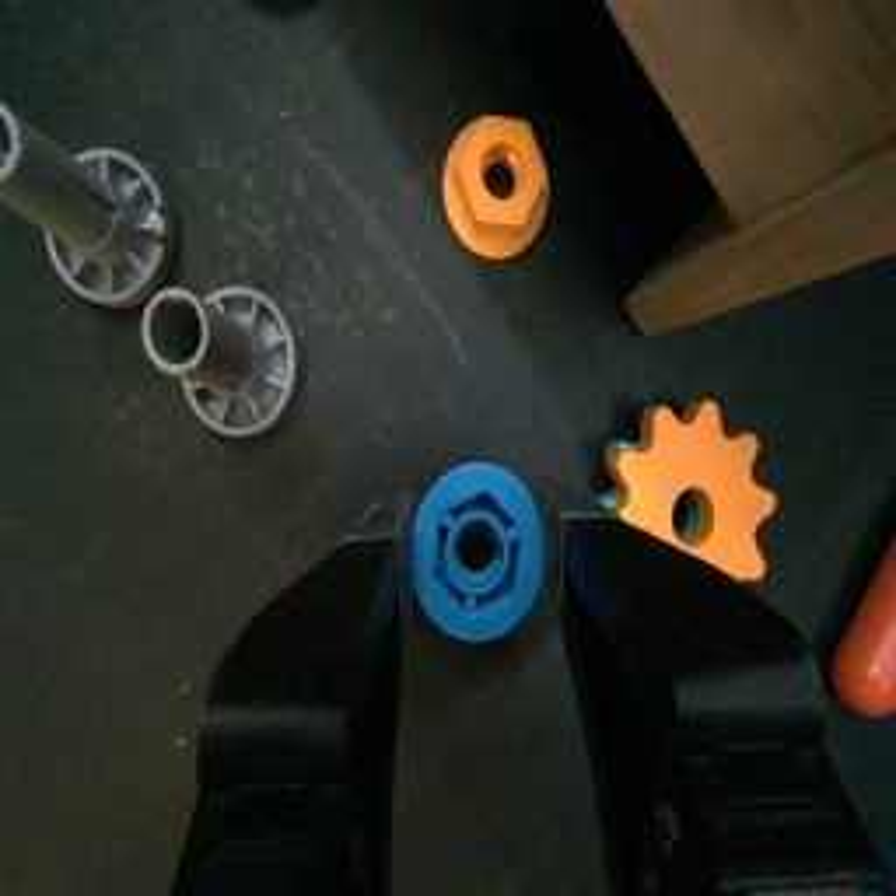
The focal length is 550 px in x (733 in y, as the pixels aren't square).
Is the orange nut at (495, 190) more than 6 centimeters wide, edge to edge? no
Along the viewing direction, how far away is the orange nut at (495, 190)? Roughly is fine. ~17 centimeters
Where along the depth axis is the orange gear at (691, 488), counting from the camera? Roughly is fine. ~16 centimeters
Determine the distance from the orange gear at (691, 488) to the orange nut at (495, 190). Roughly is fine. ~9 centimeters
